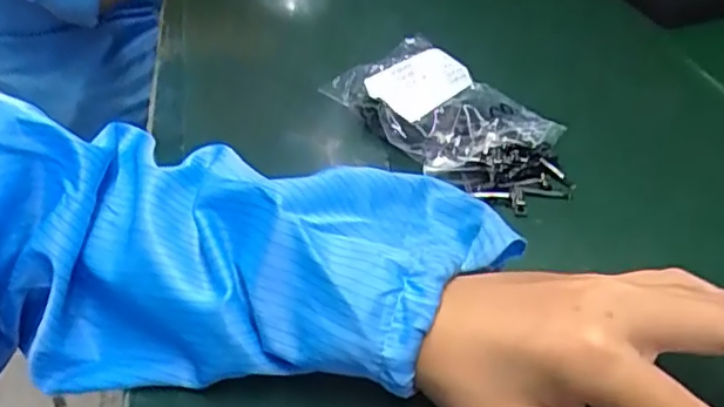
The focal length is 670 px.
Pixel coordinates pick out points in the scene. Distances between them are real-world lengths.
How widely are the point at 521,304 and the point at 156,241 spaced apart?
0.16 metres

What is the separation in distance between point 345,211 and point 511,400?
110 millimetres

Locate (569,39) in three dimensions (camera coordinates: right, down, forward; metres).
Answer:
(0.174, -0.137, 0.557)

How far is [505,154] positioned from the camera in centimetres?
39.1

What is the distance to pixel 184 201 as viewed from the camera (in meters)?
0.32

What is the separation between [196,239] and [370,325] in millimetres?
97

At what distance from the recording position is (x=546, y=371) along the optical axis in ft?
0.73

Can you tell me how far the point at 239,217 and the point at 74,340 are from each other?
0.365 feet

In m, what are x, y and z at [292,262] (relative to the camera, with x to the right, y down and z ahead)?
(-0.028, 0.024, 0.271)

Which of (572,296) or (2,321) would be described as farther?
(2,321)

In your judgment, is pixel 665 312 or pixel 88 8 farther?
pixel 88 8

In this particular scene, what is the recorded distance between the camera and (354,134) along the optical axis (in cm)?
49.3

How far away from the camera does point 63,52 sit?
2.892 ft

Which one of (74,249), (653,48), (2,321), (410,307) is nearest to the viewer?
(410,307)

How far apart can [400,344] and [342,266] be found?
0.04 m

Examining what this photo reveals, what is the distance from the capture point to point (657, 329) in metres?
0.23

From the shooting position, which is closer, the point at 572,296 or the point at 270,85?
the point at 572,296

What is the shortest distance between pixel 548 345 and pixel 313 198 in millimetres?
119

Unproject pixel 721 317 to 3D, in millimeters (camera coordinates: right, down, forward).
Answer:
(123, 39, 223)

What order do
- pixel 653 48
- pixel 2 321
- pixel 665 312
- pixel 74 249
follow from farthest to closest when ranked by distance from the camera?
pixel 653 48
pixel 2 321
pixel 74 249
pixel 665 312

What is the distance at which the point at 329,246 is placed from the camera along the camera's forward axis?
0.28 metres

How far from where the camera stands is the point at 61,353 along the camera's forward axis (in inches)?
12.60

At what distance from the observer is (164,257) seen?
29.5 cm
